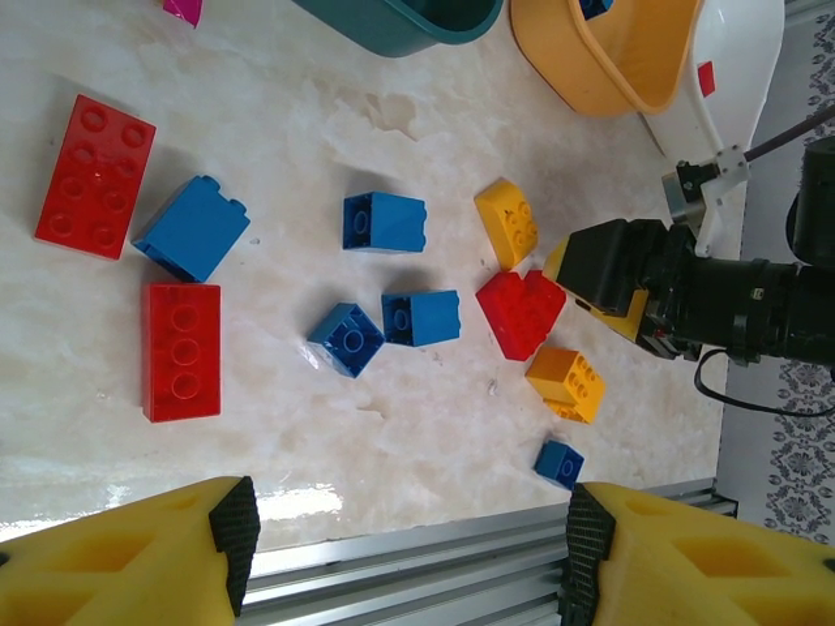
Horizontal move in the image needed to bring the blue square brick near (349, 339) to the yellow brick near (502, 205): right.
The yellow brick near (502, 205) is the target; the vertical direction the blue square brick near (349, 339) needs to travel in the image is up.
